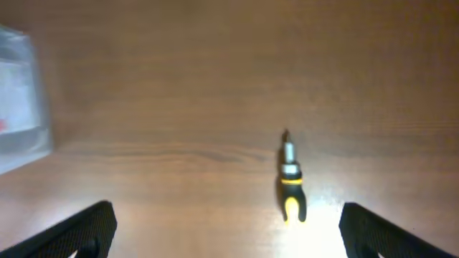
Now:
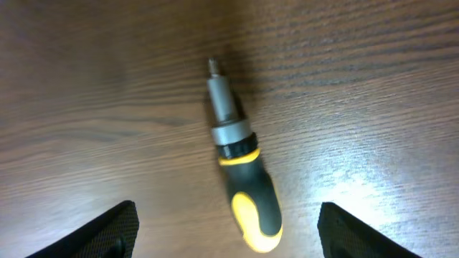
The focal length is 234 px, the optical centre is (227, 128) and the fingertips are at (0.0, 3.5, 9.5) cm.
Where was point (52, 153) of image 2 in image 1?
[185, 161]
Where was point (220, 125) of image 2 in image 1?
[286, 164]
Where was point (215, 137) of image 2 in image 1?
[282, 168]
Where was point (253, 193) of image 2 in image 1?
[297, 198]
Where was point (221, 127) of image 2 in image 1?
[287, 165]
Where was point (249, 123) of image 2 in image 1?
[300, 166]
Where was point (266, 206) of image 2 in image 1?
[302, 206]
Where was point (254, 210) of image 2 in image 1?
[297, 206]
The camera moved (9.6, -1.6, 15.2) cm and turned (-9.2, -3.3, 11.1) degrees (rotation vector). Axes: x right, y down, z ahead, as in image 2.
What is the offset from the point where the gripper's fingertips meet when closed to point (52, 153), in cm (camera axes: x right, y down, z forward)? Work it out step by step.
In image 1: (185, 161)
Lens distortion: small
Corrected for the turn = (185, 161) rotated by (9.2, 3.3, -11.1) degrees = (203, 129)
Shift in x = 203 - 52 = 151 px
Pixels from centre = 203 - 227 = -24 px
Depth = (focal length · move right - pixels from centre · move ahead) / shift = (234 · 9.6 - (-24) · 15.2) / 151 = (2246.4 - (-364.8)) / 151 = 2611.2 / 151 = 17.3 cm
Right of the camera ≈ -13.1 cm
Down from the camera ≈ 1.9 cm
From the fingertips = (right, down, depth) - fingertips = (-13.1, 1.9, 17.3) - (0.0, 3.5, 9.5) = (-13.1, -1.6, 7.8) cm
If I closed now, would that point be between the fingertips? no
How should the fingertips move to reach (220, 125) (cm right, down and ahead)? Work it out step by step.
In image 1: (286, 164)
Lens distortion: small
Corrected for the turn = (286, 164) rotated by (9.2, 3.3, -11.1) degrees = (302, 113)
Shift in x = 302 - 220 = 82 px
Pixels from centre = 302 - 227 = 75 px
Depth = (focal length · move right - pixels from centre · move ahead) / shift = (234 · 9.6 - 75 · 15.2) / 82 = (2246.4 - 1140) / 82 = 1106.4 / 82 = 13.5 cm
Right of the camera = (x - centre x) · depth / focal length = (220 - 227) · 13.5 / 234 = -0.4 cm
Down from the camera = (y - centre y) · depth / focal length = (125 - 128) · 13.5 / 234 = -0.2 cm
From the fingertips = (right, down, depth) - fingertips = (-0.4, -0.2, 13.5) - (0.0, 3.5, 9.5) = (-0.4, -3.7, 4.0) cm
If I closed now, would that point be between the fingertips? no
